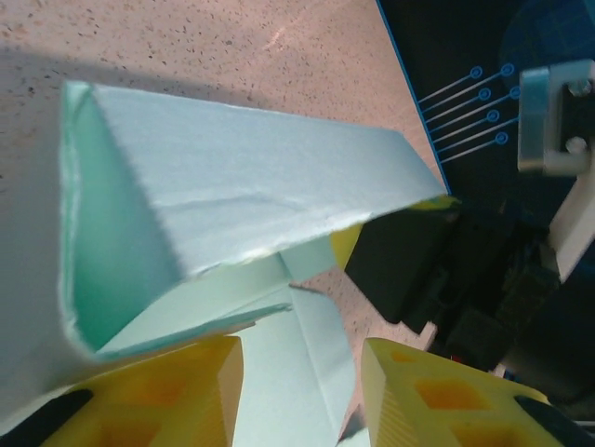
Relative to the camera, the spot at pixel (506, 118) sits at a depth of 54 cm.
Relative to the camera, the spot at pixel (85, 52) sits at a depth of 17 cm.
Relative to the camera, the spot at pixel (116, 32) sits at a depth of 19 cm.
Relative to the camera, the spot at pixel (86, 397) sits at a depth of 6 cm.
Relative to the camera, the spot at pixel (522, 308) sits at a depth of 12 cm.
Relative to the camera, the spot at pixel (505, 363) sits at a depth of 15 cm.
